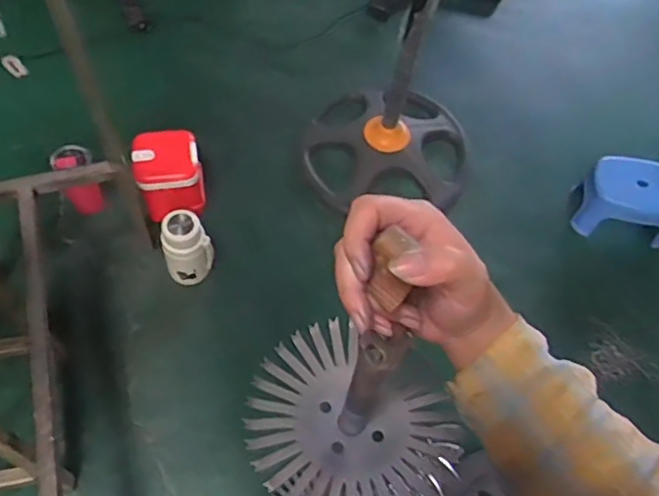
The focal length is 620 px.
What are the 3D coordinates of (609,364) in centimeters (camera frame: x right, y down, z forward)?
(65.2, 27.2, 144.9)

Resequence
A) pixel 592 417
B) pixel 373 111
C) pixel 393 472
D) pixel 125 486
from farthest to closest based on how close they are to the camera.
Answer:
1. pixel 373 111
2. pixel 125 486
3. pixel 393 472
4. pixel 592 417

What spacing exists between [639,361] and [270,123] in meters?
1.098

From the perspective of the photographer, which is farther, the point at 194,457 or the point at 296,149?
the point at 296,149

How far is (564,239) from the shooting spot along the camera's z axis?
5.416 feet

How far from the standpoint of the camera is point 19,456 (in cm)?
102.2

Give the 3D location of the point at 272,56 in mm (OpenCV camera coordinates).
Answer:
(-187, -624, 2047)

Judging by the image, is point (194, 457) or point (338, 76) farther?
point (338, 76)

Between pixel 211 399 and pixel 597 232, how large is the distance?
106.2 cm

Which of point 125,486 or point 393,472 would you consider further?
point 125,486

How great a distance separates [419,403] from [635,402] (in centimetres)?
101.6

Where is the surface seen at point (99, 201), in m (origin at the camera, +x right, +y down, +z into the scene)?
(-0.598, -0.120, 1.603)

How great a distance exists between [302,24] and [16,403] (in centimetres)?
140.3

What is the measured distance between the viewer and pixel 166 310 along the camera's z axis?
4.843 feet

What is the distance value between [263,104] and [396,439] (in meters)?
1.264

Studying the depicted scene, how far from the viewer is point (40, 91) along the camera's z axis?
1.682 metres

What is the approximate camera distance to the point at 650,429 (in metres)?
1.410

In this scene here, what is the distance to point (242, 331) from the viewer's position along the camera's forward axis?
1500 mm

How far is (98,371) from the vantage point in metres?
1.388

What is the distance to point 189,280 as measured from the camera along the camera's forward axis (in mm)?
1497

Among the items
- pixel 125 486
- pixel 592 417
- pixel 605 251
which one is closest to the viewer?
pixel 592 417

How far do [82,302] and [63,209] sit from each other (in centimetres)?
27.5

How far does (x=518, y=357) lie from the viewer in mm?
372
